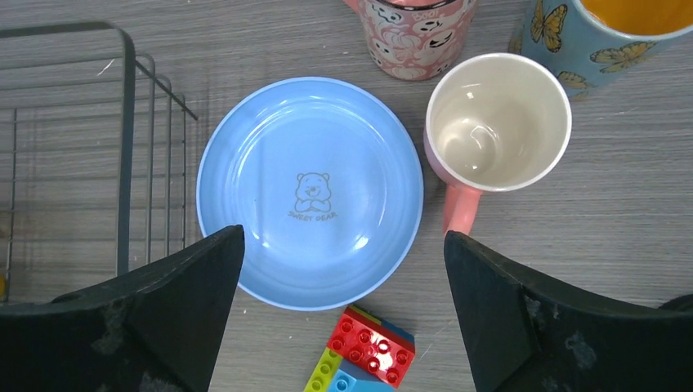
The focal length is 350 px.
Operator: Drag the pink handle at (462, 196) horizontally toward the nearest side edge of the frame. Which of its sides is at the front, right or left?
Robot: right
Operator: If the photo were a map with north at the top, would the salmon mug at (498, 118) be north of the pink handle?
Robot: yes
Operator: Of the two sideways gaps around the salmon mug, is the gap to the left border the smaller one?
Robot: no
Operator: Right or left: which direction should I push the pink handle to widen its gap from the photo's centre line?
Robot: right
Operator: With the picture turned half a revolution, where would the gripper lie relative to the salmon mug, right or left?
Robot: right
